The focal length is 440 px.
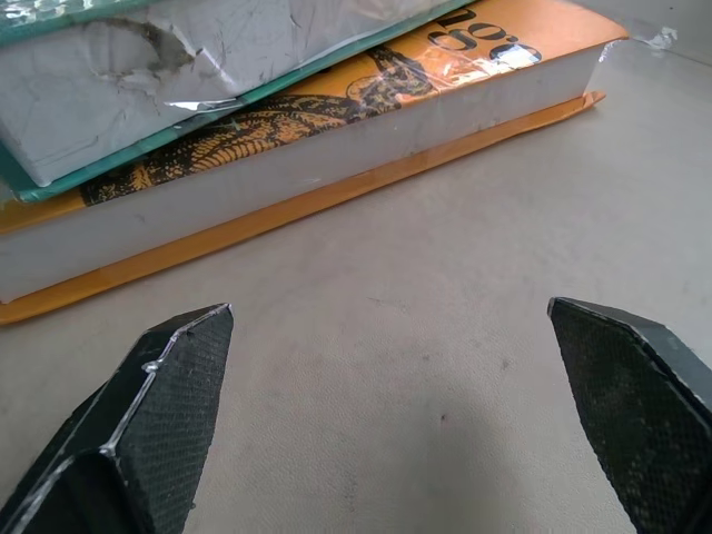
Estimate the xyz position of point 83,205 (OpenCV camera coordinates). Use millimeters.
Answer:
(-65, -15, 107)

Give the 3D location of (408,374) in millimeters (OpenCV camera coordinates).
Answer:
(15, 28, 113)

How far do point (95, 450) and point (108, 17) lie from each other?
8.8 centimetres

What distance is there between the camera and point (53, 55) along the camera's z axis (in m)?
0.090

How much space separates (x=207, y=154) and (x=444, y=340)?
81mm

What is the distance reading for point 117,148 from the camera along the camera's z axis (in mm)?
108

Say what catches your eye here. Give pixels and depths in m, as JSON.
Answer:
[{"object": "book", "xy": [135, 78], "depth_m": 0.103}]

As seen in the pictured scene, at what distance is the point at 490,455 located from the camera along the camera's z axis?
101mm

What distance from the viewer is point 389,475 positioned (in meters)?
0.099

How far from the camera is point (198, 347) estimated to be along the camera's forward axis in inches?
3.31

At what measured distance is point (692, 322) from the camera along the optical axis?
119 millimetres

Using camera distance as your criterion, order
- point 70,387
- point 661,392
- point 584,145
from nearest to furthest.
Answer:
point 661,392, point 70,387, point 584,145

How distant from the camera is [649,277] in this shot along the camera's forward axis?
12.9 cm

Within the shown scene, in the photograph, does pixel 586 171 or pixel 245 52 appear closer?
pixel 245 52

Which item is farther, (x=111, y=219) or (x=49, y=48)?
(x=111, y=219)

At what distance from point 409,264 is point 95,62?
0.095m

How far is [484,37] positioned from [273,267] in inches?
4.50

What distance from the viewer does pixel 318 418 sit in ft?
0.349
